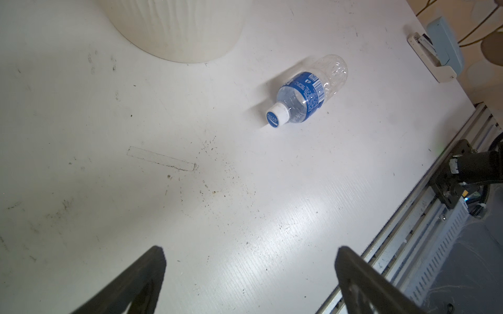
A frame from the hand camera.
(1) How far away along the pointing direction is the bottle at (311,87) from the gripper fingertips? Tell me briefly.
Solution: 0.210 metres from the fingertips.
(2) What would it take, sideways and vertically, for the arm to point at the bottle at (311,87)? Answer in a sentence.
Solution: Shift 0.093 metres to the right and 0.057 metres up.
